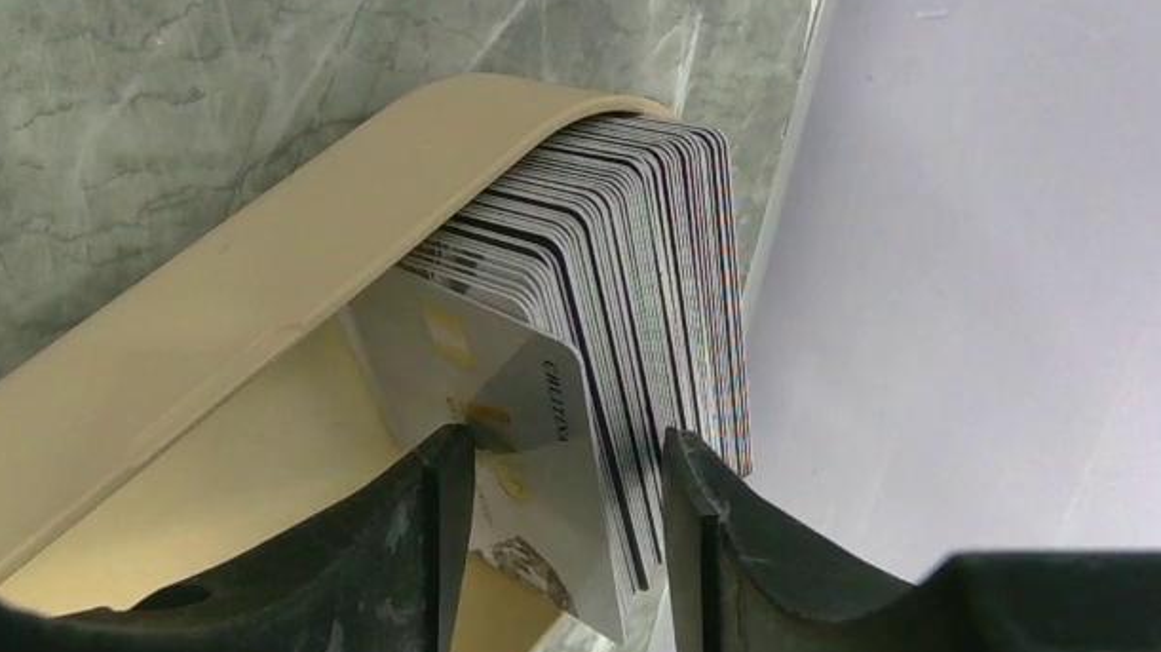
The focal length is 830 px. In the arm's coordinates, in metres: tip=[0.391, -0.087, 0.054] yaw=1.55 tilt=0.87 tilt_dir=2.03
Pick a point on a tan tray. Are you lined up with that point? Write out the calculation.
Tan tray: pixel (196, 337)
Where the gripper would land, going straight down: (566, 445)
Offset right in the picture ≈ -0.052 m
Offset up in the picture ≈ 0.038 m
Picture right, in the arm's axes = (cos(yaw), sin(yaw)) = (cos(1.55), sin(1.55)) = (0.021, 1.000)
Picture up, in the arm's axes = (-sin(yaw), cos(yaw)) = (-1.000, 0.021)
Move = offset right × picture right + offset up × picture up = -0.052 × (0.021, 1.000) + 0.038 × (-1.000, 0.021) = (-0.039, -0.051) m
Goal = tip + move = (0.391, -0.087) + (-0.039, -0.051) = (0.352, -0.138) m
Length of the move = √((-0.039)² + (-0.051)²) = 0.064 m
Lined up (within 0.02 m)? 0.064 ≥ 0.02, so no
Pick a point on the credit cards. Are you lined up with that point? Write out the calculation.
Credit cards: pixel (622, 251)
Where the gripper would land, going straight down: (566, 445)
Offset right in the picture ≈ 0.005 m
Offset up in the picture ≈ 0.038 m
Picture right, in the arm's axes = (cos(yaw), sin(yaw)) = (cos(1.55), sin(1.55)) = (0.021, 1.000)
Picture up, in the arm's axes = (-sin(yaw), cos(yaw)) = (-1.000, 0.021)
Move = offset right × picture right + offset up × picture up = 0.005 × (0.021, 1.000) + 0.038 × (-1.000, 0.021) = (-0.038, 0.006) m
Goal = tip + move = (0.391, -0.087) + (-0.038, 0.006) = (0.353, -0.081) m
Length of the move = √((-0.038)² + 0.006²) = 0.038 m
Lined up (within 0.02 m)? 0.038 ≥ 0.02, so no
